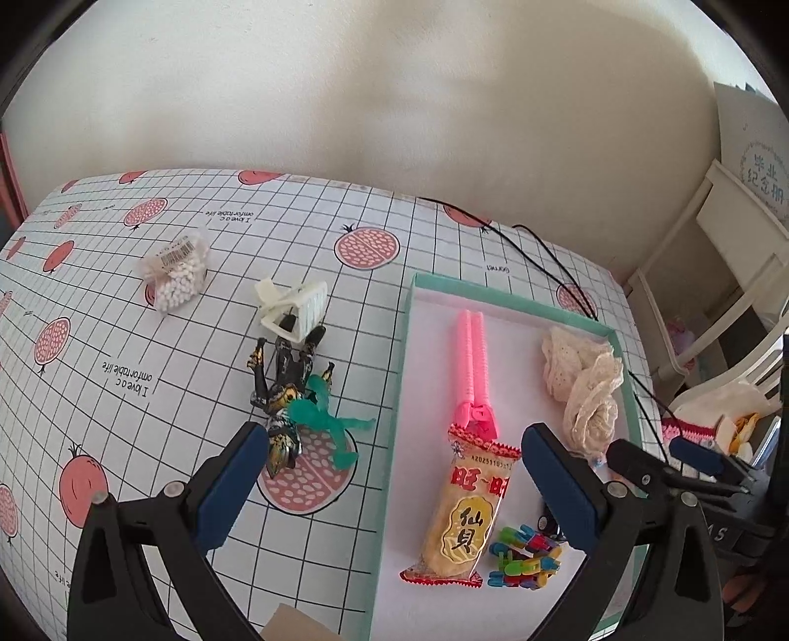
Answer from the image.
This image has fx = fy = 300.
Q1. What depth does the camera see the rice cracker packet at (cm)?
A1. 14.1 cm

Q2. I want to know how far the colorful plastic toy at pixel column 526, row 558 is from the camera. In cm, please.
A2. 14.3 cm

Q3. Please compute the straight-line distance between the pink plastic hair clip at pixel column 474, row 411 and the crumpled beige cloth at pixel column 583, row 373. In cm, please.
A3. 10.1 cm

